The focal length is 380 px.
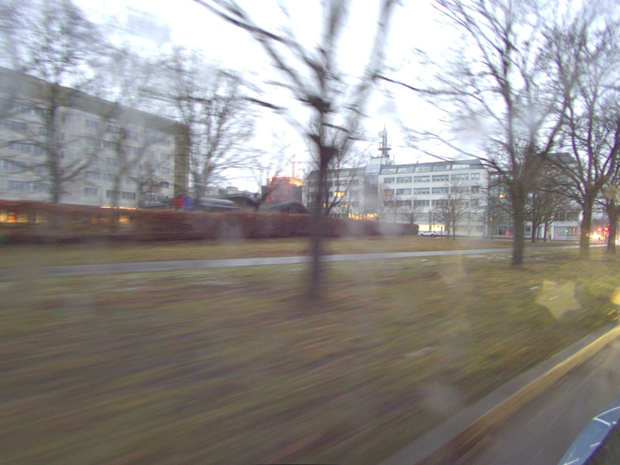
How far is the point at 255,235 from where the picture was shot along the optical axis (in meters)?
30.1

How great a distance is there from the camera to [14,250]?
14652mm

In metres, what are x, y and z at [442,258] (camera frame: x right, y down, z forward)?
(5.95, 1.13, 17.49)

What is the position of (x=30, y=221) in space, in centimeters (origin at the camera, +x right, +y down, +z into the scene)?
(-1189, -43, 1599)

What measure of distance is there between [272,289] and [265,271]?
262 cm

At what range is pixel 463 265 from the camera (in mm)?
14527

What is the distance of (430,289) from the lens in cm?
879

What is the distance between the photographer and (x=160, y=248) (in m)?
17.8

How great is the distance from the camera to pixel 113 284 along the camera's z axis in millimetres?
7833

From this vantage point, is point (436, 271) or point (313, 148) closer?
point (313, 148)

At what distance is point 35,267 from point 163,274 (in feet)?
12.7

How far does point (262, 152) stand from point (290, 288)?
21215 millimetres

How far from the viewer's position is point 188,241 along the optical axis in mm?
23006

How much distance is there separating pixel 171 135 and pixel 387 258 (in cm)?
1078

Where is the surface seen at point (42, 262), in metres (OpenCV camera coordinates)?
(-7.66, 0.84, 10.79)

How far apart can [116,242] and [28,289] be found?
1301cm

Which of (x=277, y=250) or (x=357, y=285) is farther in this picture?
(x=277, y=250)

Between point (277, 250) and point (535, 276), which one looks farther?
point (277, 250)

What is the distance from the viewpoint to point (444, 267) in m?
13.6

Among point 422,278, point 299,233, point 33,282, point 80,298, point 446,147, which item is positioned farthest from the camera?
point 299,233

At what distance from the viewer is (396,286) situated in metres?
9.03

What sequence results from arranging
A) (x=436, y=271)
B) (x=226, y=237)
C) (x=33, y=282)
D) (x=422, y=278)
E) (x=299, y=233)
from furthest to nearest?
(x=299, y=233), (x=226, y=237), (x=436, y=271), (x=422, y=278), (x=33, y=282)

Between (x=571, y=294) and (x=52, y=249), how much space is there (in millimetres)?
17701
